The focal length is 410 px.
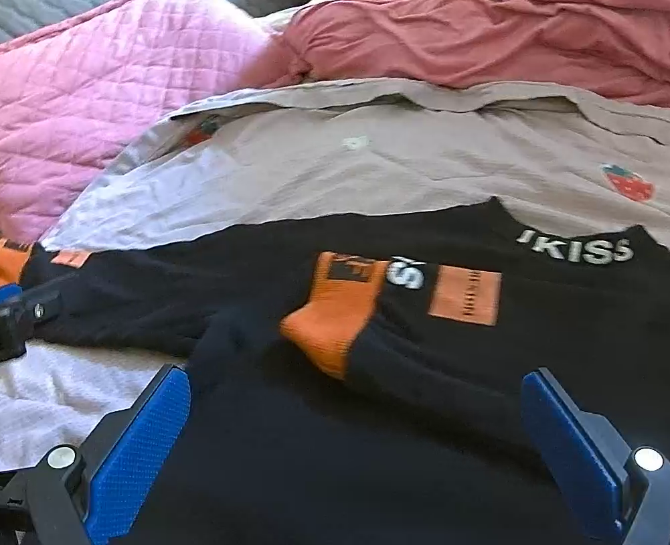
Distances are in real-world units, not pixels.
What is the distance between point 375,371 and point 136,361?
18.5 cm

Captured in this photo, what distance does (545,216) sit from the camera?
313mm

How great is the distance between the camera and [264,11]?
0.964 m

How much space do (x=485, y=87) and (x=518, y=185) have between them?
0.672 feet

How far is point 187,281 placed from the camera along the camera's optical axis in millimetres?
334

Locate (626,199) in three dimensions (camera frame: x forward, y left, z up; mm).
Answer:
(299, -264, 65)

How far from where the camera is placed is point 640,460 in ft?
0.196

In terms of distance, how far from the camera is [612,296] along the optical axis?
235mm

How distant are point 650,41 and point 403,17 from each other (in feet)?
1.206

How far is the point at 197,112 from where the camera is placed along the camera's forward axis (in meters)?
0.562

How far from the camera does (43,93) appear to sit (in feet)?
1.648

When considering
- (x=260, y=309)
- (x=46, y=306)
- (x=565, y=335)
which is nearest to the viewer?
(x=46, y=306)

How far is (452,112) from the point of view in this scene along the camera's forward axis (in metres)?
0.497

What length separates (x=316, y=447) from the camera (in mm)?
203

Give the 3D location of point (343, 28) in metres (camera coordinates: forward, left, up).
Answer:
(0.600, -0.010, 0.408)

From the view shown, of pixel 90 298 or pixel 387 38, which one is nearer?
pixel 90 298

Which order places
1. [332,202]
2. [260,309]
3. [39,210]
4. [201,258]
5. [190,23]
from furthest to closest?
1. [190,23]
2. [39,210]
3. [332,202]
4. [201,258]
5. [260,309]

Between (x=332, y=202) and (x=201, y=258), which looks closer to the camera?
(x=201, y=258)

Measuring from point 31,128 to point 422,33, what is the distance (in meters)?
0.619

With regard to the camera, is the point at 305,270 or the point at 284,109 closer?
the point at 305,270

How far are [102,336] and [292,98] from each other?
409 mm

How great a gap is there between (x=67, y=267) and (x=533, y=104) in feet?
1.902

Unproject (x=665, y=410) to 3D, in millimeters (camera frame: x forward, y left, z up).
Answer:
(167, -186, -81)
